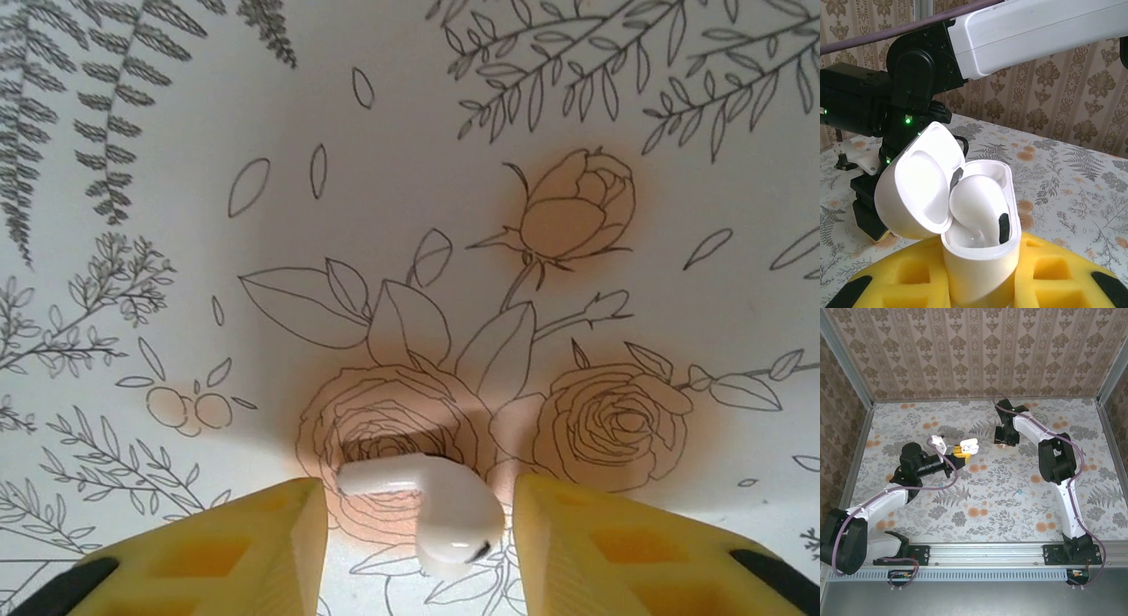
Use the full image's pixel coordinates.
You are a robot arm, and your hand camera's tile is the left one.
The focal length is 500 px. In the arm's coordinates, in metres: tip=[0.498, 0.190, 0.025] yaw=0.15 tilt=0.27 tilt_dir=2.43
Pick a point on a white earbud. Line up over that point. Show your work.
White earbud: pixel (429, 503)
Spot straight below the gripper: (420, 498)
Error right in the image ≈ 0.002 m
Error up in the image ≈ 0.002 m
Image right, in the arm's axes = (cos(yaw), sin(yaw)) = (cos(0.15), sin(0.15)) = (0.989, 0.149)
Image up, in the arm's axes = (-sin(yaw), cos(yaw)) = (-0.149, 0.989)
Move = error right × image right + error up × image up = 0.002 × (0.989, 0.149) + 0.002 × (-0.149, 0.989) = (0.002, 0.002) m
New position = tip + move = (0.498, 0.190) + (0.002, 0.002) = (0.500, 0.192) m
Distance to move = √(0.002² + 0.002²) = 0.003 m
Lined up to begin with (within 0.02 m)? 0.003 < 0.02, so yes
